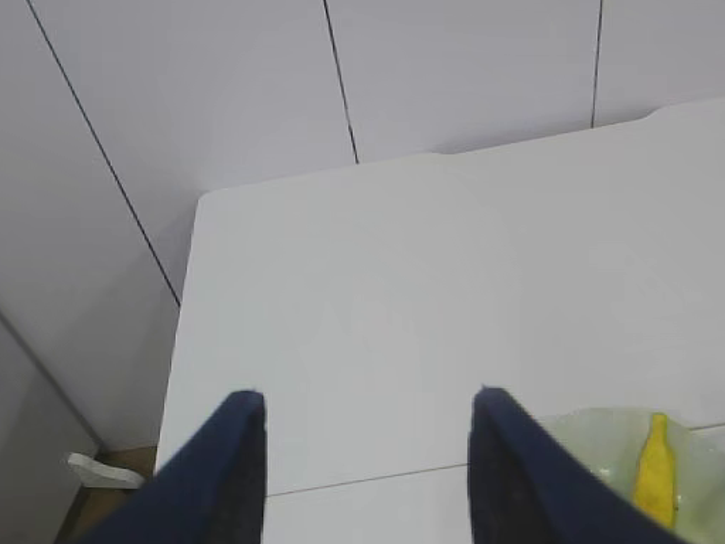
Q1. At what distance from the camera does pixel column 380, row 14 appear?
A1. 1017 mm

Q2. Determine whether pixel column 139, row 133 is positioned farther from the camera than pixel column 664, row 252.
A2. yes

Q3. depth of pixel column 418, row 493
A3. 743 mm

